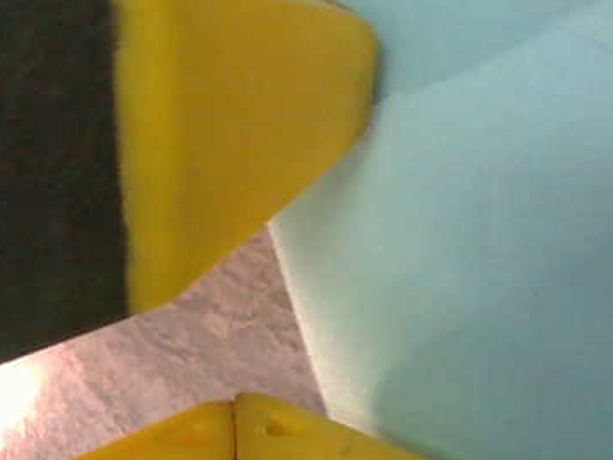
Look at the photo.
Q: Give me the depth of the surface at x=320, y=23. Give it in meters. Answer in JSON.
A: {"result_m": 0.071}
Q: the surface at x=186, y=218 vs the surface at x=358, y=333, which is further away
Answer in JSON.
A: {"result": "surface at x=358, y=333"}
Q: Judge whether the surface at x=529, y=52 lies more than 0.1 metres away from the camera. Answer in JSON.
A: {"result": false}
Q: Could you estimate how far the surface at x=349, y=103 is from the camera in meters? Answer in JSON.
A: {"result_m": 0.081}
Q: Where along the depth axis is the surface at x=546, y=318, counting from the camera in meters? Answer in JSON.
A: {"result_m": 0.088}
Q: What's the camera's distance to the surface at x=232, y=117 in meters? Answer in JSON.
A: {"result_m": 0.064}
